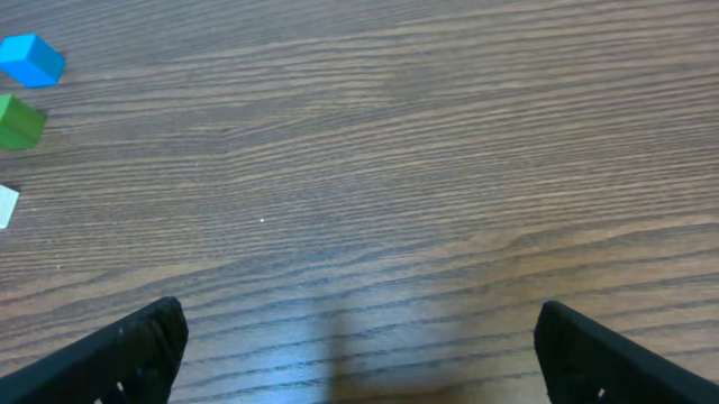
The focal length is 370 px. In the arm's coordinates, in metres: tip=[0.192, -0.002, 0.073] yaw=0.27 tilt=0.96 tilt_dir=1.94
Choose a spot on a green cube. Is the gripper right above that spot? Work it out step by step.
Green cube: at (20, 119)
Where the gripper would land: (383, 349)
Gap right in the picture ≈ -0.250 m
Gap up in the picture ≈ 0.144 m
Picture right, in the arm's axes = (cos(yaw), sin(yaw)) = (cos(0.27), sin(0.27)) = (0.964, 0.267)
Picture up, in the arm's axes = (-sin(yaw), cos(yaw)) = (-0.267, 0.964)
Move = gap right · picture right + gap up · picture up = -0.250 · (0.964, 0.267) + 0.144 · (-0.267, 0.964) = (-0.279, 0.072) m
New position = tip + move = (0.192, -0.002) + (-0.279, 0.072) = (-0.087, 0.070) m
Distance to move = √((-0.279)² + 0.072²) = 0.288 m
Lined up (within 0.02 m)? 0.288 ≥ 0.02, so no
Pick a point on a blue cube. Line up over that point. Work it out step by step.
Blue cube: at (30, 61)
Where the gripper would land: (383, 349)
Gap right in the picture ≈ -0.261 m
Gap up in the picture ≈ 0.195 m
Picture right, in the arm's axes = (cos(yaw), sin(yaw)) = (cos(0.27), sin(0.27)) = (0.964, 0.267)
Picture up, in the arm's axes = (-sin(yaw), cos(yaw)) = (-0.267, 0.964)
Move = gap right · picture right + gap up · picture up = -0.261 · (0.964, 0.267) + 0.195 · (-0.267, 0.964) = (-0.304, 0.118) m
New position = tip + move = (0.192, -0.002) + (-0.304, 0.118) = (-0.112, 0.116) m
Distance to move = √((-0.304)² + 0.118²) = 0.326 m
Lined up to begin with (within 0.02 m)? 0.326 ≥ 0.02, so no
